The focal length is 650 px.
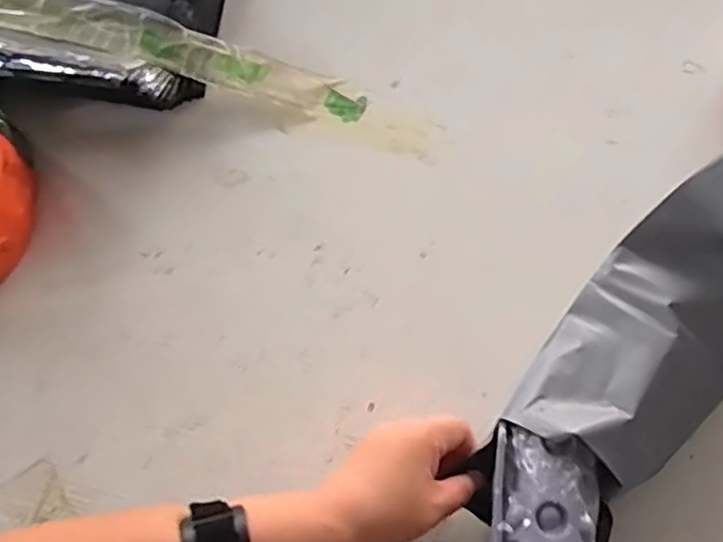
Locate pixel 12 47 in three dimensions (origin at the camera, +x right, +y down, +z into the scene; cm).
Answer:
(-31.1, -20.3, 67.5)

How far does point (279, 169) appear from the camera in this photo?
0.634 meters

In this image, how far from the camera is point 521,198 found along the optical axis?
1.944 feet

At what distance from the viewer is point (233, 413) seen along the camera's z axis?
54.9 cm

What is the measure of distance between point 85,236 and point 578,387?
455 millimetres

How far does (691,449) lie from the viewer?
479mm

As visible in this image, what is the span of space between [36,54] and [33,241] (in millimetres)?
172

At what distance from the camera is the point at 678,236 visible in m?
0.497

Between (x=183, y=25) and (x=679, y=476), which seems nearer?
(x=679, y=476)

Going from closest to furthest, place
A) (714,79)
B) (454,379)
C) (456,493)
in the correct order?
(456,493)
(454,379)
(714,79)

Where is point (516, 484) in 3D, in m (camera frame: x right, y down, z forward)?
(0.107, 0.147, 0.432)

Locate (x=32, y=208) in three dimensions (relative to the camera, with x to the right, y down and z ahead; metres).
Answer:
(-0.285, -0.053, 0.646)

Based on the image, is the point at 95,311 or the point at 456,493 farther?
the point at 95,311

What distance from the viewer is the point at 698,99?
1.954 ft

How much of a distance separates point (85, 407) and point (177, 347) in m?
0.085

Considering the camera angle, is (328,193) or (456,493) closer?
(456,493)

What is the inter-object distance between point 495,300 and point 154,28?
0.420 m

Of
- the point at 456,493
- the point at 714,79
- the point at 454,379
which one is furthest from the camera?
the point at 714,79

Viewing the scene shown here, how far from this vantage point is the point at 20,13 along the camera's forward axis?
2.271ft

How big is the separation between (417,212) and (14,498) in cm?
39.4

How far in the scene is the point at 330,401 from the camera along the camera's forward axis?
541mm

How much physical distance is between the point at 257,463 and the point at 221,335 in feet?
0.379

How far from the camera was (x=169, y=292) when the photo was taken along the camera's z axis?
608 mm
